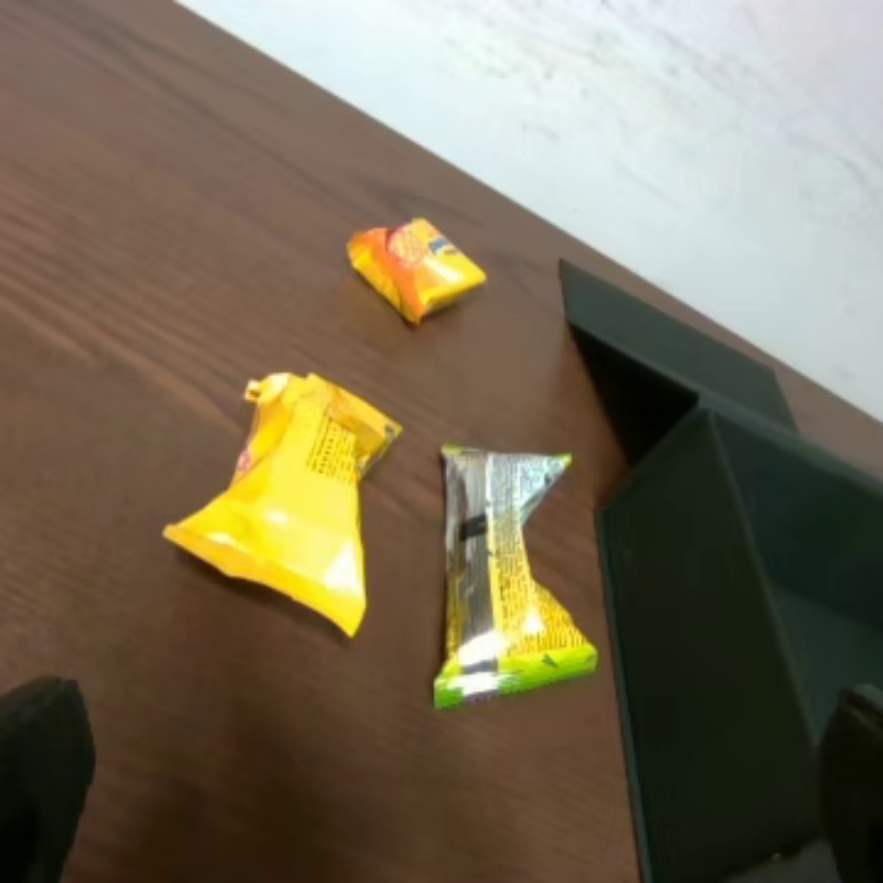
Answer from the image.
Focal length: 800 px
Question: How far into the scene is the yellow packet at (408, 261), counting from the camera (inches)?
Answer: Maybe 16.3 in.

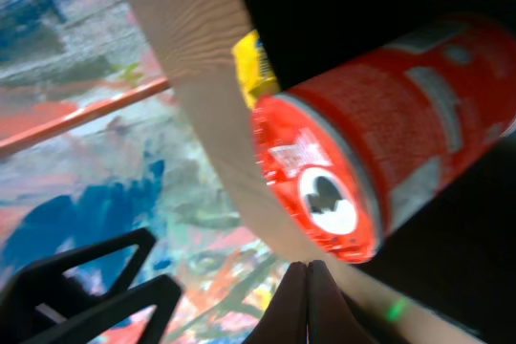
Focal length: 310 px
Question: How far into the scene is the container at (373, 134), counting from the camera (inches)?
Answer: Maybe 3.7 in.

